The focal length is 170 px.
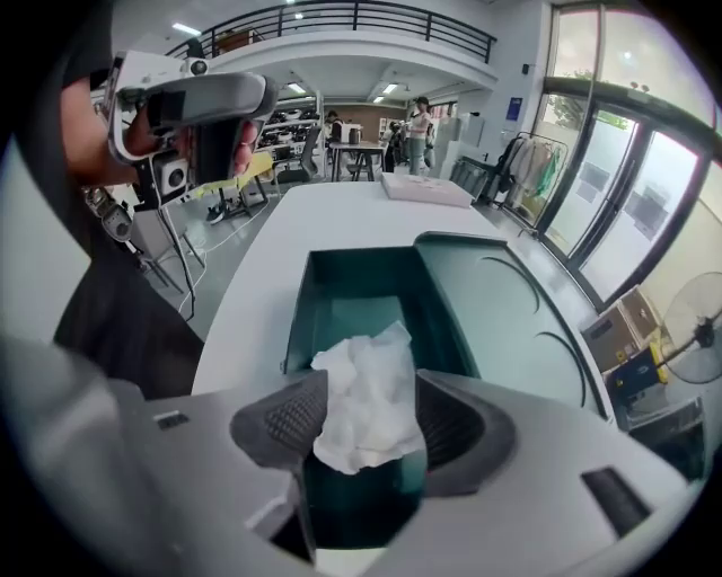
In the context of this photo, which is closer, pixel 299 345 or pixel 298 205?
pixel 299 345

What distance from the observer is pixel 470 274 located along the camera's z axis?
0.161 meters

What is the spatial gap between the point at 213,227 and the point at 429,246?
2.680m

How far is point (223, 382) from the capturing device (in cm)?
13.3

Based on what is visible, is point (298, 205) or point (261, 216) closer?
point (298, 205)

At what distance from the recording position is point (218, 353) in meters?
0.152

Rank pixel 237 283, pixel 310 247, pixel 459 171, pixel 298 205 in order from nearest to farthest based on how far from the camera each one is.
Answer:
pixel 237 283 → pixel 310 247 → pixel 298 205 → pixel 459 171

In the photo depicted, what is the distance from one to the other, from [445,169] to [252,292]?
475.5 cm

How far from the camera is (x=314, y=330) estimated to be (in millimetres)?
182

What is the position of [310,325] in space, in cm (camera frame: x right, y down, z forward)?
(-6.0, 4.1, 17.3)

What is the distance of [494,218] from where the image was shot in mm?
2463

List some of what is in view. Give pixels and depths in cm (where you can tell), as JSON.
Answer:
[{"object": "tray", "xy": [348, 303], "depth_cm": 21.1}, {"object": "paper wad", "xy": [367, 394]}]

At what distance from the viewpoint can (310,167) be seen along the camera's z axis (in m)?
1.780

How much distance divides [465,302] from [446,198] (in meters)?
0.444

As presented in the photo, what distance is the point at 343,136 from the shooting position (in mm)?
1931

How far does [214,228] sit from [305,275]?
254.8cm

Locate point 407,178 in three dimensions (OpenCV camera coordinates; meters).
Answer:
(0.133, -0.355, 0.496)

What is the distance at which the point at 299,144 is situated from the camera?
2.748 metres
